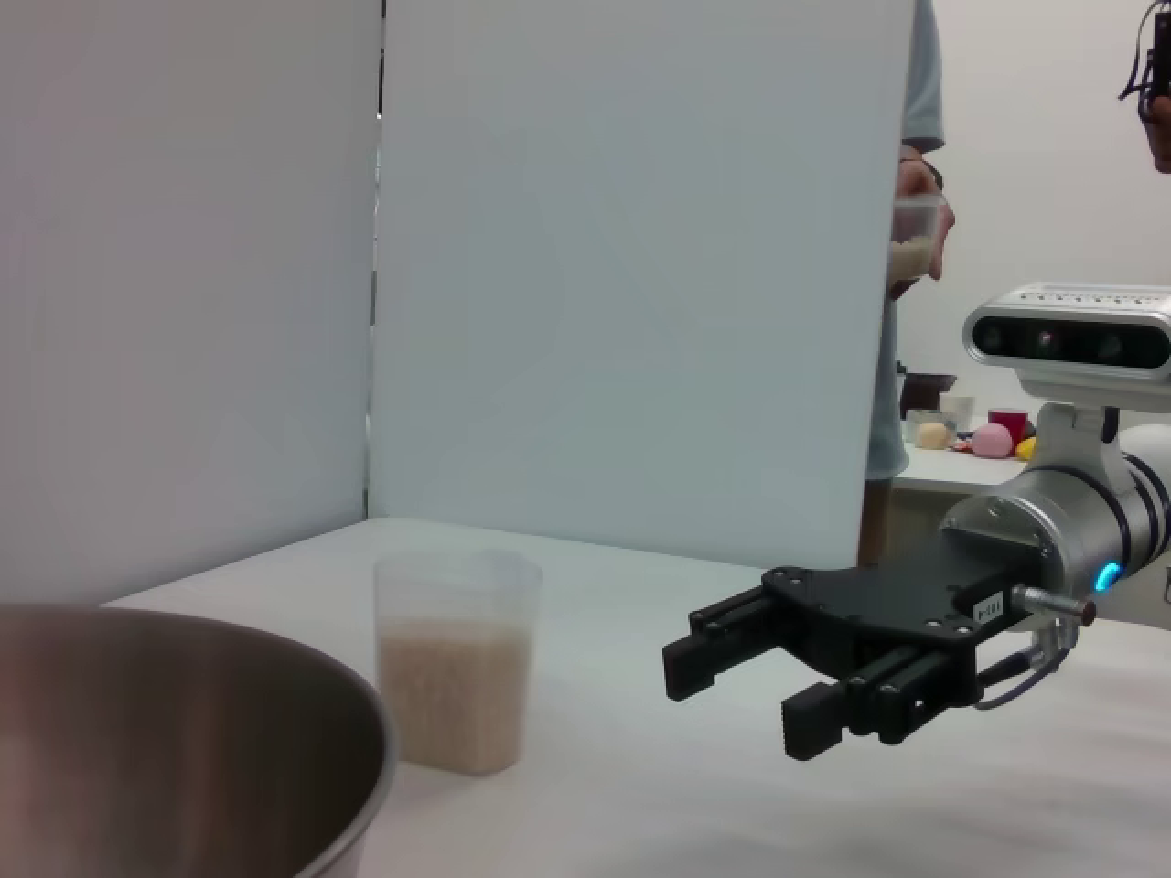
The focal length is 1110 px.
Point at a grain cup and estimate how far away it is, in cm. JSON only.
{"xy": [458, 661], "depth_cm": 41.6}
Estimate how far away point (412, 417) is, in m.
0.885
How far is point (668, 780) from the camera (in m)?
0.449
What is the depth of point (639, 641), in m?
0.622
